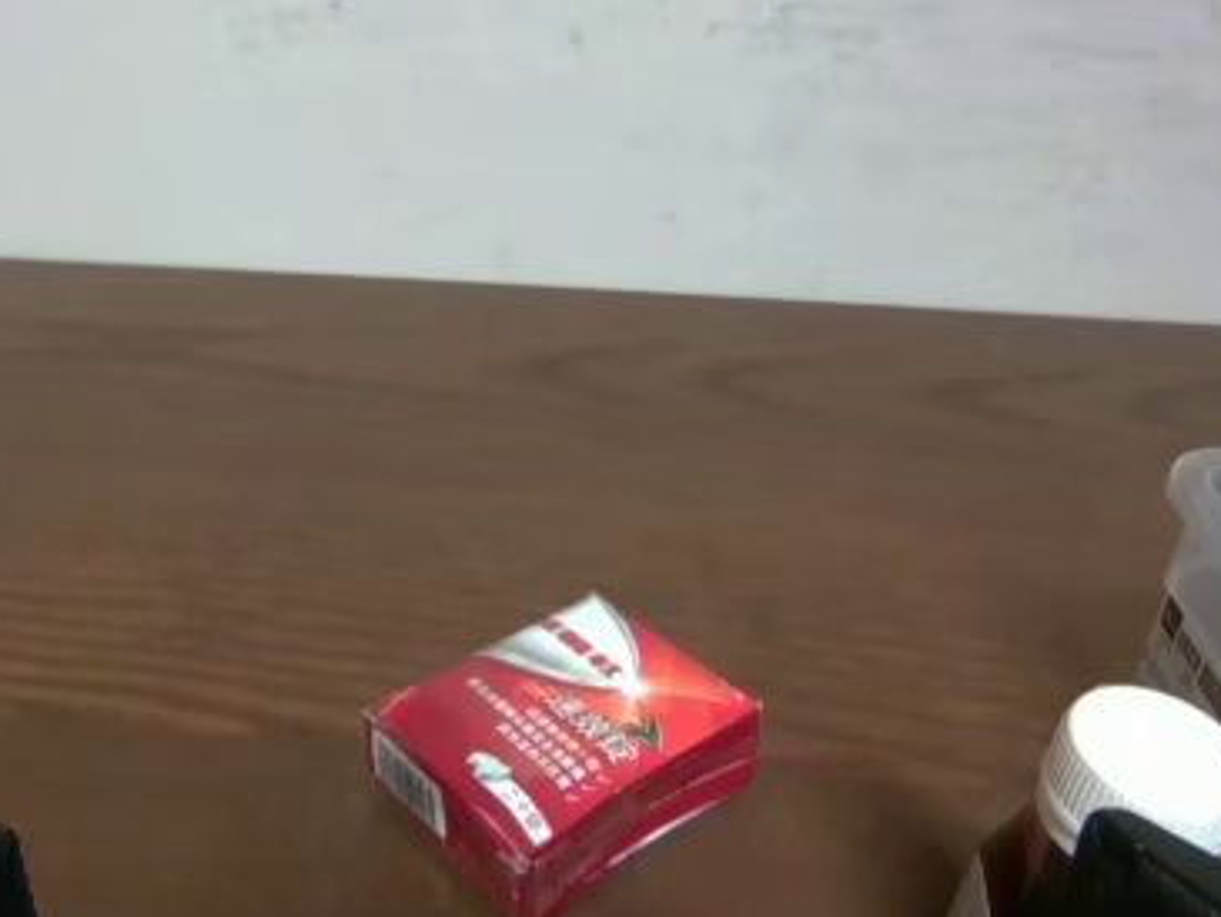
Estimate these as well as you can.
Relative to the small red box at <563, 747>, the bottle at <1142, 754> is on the right in the image.
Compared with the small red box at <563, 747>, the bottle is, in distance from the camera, closer.
